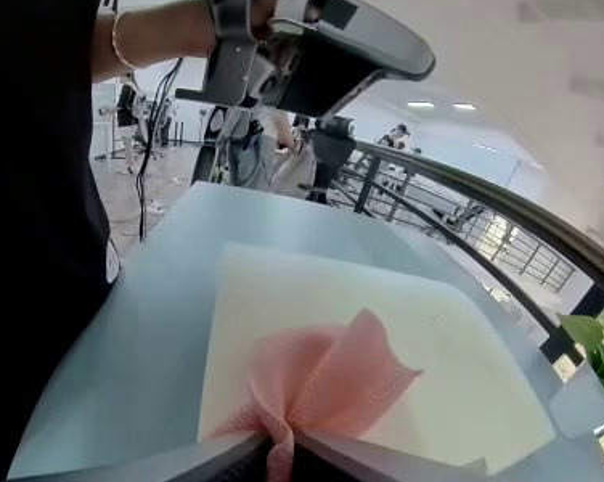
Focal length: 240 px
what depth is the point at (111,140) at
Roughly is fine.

roughly 3657 mm

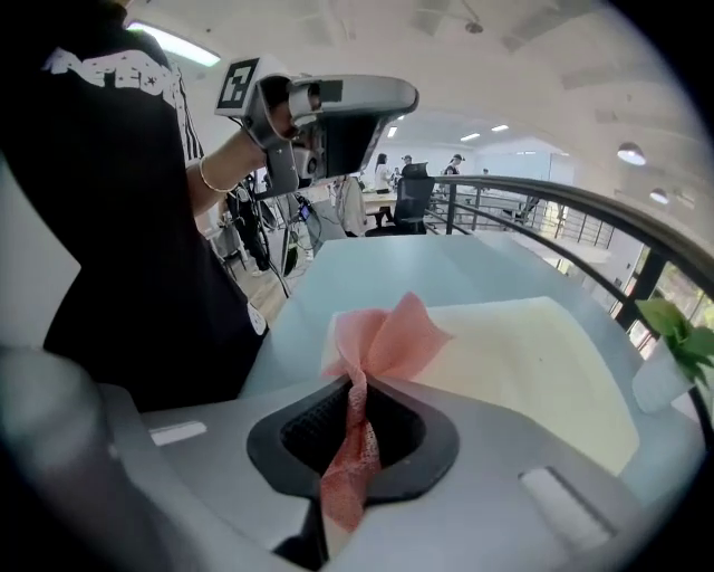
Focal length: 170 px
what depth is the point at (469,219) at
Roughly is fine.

roughly 3109 mm

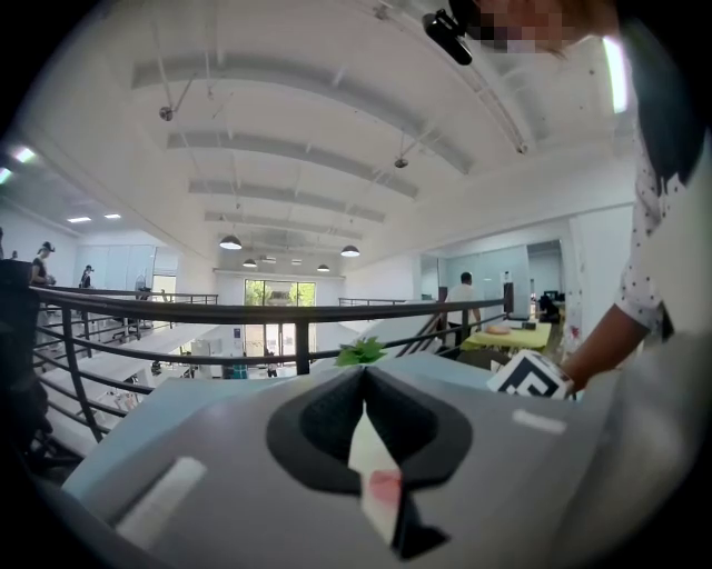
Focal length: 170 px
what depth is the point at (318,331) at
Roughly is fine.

roughly 7366 mm

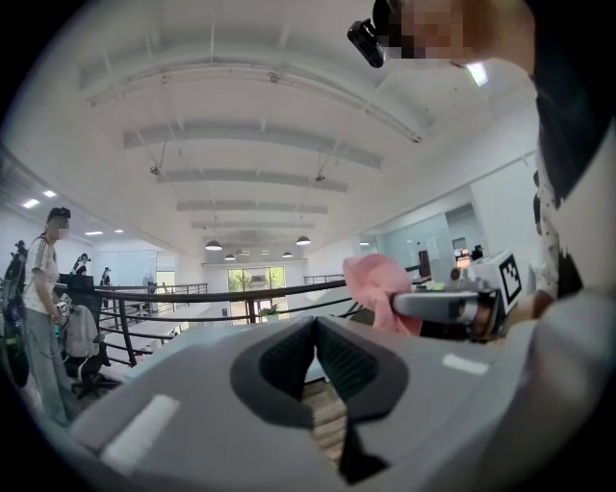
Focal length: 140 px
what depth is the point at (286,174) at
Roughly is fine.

roughly 3807 mm

